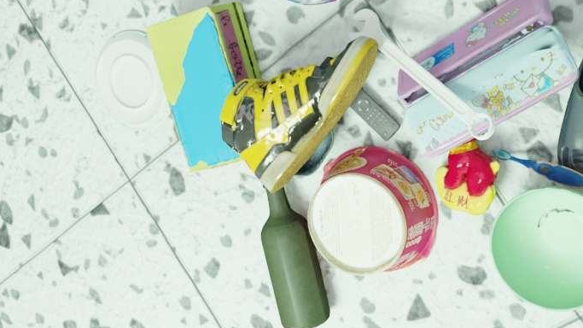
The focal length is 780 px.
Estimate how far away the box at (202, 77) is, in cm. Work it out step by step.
Opposite edges: (191, 11), (236, 160)
Physical size across the view ≈ 22.0 cm
Size in pixels = √((236 − 191)² + (160 − 11)²) = 156 px
Depth = focal length × physical size / size in pixels = 780 × 22.0 / 156 = 110.0 cm
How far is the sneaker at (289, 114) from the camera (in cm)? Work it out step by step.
Opposite edges: (373, 39), (261, 182)
Physical size across the view ≈ 23.0 cm
Size in pixels = √((373 − 261)² + (182 − 39)²) = 182 px
Depth = focal length × physical size / size in pixels = 780 × 23.0 / 182 = 98.6 cm
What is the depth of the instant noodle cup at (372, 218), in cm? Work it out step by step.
Opposite edges: (307, 212), (438, 211)
Physical size across the view ≈ 17.4 cm
Size in pixels = √((438 − 307)² + (212 − 211)²) = 131 px
Depth = focal length × physical size / size in pixels = 780 × 17.4 / 131 = 103.6 cm
